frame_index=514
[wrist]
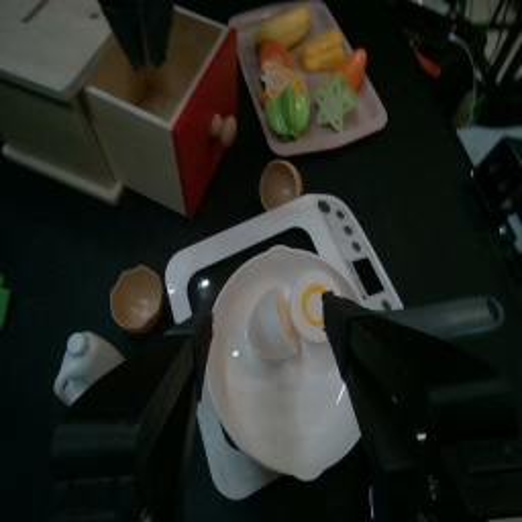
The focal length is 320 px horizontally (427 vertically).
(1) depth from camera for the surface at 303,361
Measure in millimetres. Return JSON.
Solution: {"estimate_mm": 234}
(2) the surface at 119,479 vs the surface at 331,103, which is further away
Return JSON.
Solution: {"estimate": "surface at 331,103"}
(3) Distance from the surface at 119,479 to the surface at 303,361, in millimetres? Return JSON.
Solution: {"estimate_mm": 177}
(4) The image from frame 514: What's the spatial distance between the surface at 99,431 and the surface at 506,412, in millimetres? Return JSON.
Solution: {"estimate_mm": 91}
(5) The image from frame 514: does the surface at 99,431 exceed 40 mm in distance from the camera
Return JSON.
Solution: {"estimate": true}
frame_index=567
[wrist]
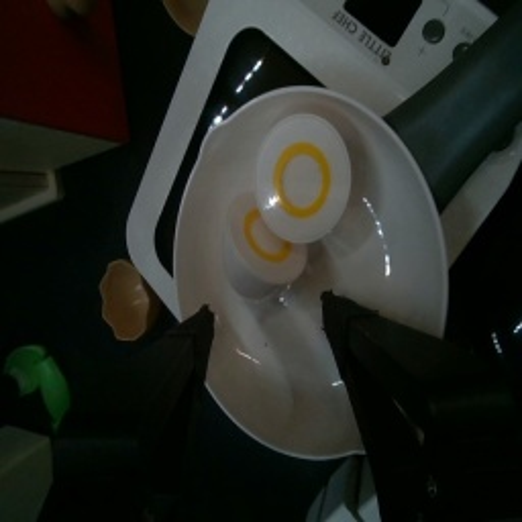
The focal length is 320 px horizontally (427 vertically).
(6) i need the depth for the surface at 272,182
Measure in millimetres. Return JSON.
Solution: {"estimate_mm": 140}
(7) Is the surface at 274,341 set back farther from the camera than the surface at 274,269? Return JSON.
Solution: {"estimate": true}
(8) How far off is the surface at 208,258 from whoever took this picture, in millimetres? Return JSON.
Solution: {"estimate_mm": 166}
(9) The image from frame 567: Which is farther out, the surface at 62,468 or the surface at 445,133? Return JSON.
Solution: {"estimate": "surface at 445,133"}
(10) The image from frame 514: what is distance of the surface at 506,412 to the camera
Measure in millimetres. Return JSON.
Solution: {"estimate_mm": 72}
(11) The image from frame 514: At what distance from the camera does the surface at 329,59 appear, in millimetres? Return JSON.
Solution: {"estimate_mm": 420}
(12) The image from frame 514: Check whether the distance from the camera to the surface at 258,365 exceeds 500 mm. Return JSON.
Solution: {"estimate": false}
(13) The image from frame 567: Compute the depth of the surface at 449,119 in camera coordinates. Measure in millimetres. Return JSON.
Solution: {"estimate_mm": 125}
